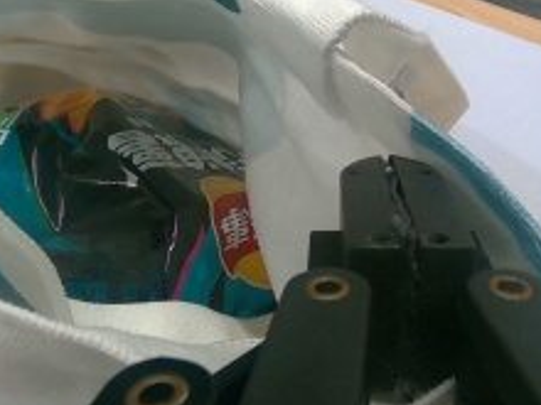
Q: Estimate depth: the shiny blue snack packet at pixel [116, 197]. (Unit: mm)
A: 207 millimetres.
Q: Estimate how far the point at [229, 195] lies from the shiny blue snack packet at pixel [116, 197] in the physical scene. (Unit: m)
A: 0.04 metres.
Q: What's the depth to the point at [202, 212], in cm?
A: 20 centimetres.
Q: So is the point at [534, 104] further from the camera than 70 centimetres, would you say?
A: No.
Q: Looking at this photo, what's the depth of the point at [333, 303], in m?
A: 0.07 metres.
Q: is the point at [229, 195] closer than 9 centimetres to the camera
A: No.
